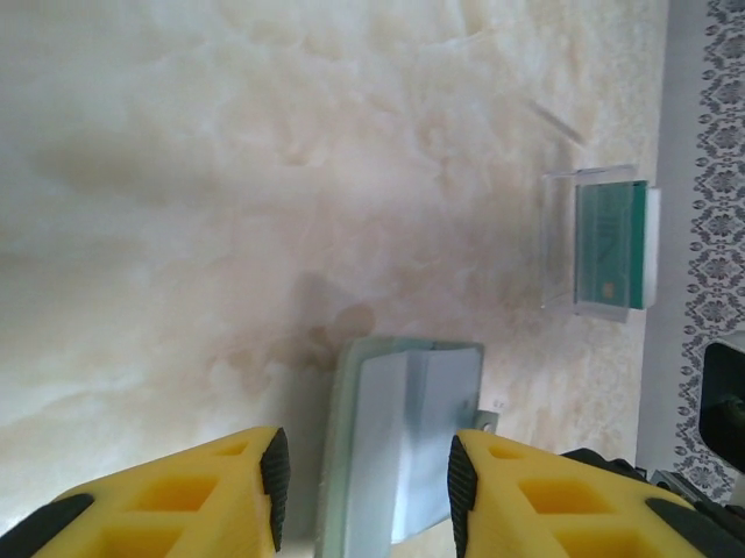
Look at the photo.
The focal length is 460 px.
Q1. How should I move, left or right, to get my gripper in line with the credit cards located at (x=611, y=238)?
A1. right

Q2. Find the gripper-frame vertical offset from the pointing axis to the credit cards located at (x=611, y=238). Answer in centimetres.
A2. down by 4.3cm

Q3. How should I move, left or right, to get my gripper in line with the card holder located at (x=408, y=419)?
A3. right

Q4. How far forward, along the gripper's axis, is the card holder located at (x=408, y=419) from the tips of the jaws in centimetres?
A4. ~9.6cm

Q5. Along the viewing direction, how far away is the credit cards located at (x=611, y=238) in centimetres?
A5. ~32.8cm

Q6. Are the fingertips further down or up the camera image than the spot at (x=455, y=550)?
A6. up

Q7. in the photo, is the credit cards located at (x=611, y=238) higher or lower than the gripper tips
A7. higher

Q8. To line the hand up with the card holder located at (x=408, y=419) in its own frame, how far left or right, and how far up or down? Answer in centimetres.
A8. right by 1.9cm; down by 7.9cm

